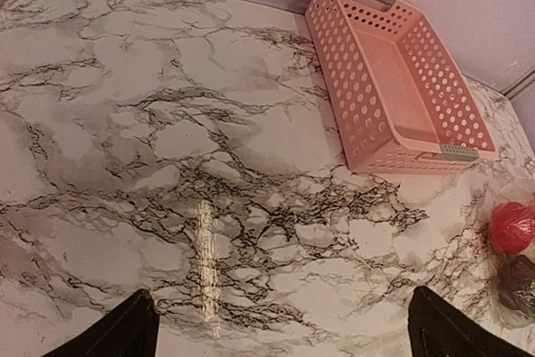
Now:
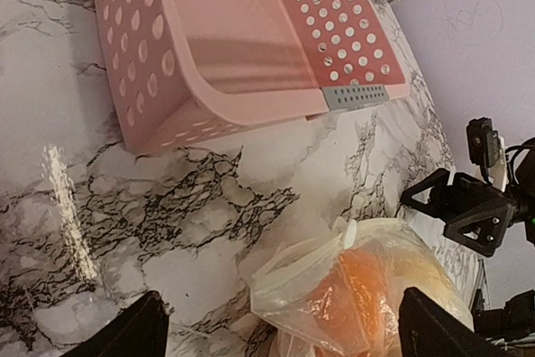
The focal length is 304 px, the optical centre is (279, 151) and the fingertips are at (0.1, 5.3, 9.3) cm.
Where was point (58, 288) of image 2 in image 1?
[309, 217]
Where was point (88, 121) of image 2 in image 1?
[331, 152]
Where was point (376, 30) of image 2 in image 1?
[474, 110]
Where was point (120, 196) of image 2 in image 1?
[343, 187]
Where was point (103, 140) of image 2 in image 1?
[337, 162]
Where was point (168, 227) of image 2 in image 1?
[363, 208]
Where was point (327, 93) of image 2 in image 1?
[441, 146]
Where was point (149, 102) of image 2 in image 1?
[370, 142]
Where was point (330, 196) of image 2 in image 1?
[448, 224]
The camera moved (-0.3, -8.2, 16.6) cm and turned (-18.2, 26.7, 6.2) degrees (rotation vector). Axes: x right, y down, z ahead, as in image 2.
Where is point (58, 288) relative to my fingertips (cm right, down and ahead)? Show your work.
In image 1: (309, 217)
Lens distortion: too large to triangulate
Depth ~ 9.9 cm
Right of the camera ~ -9.7 cm
Down from the camera ~ 6.0 cm
From the fingertips = (right, down, depth) - fingertips = (-9.7, 6.0, 9.9) - (0.1, 5.3, 9.3) = (-9.8, 0.7, 0.6) cm
Would closing now pinch that exact spot? no
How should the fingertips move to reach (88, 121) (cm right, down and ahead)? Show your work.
In image 1: (331, 152)
Lens distortion: too large to triangulate
Depth ~ 13.2 cm
Right of the camera ~ -9.6 cm
Down from the camera ~ -1.5 cm
From the fingertips = (right, down, depth) - fingertips = (-9.6, -1.5, 13.2) - (0.1, 5.3, 9.3) = (-9.7, -6.8, 3.9) cm
Would closing now pinch that exact spot? no
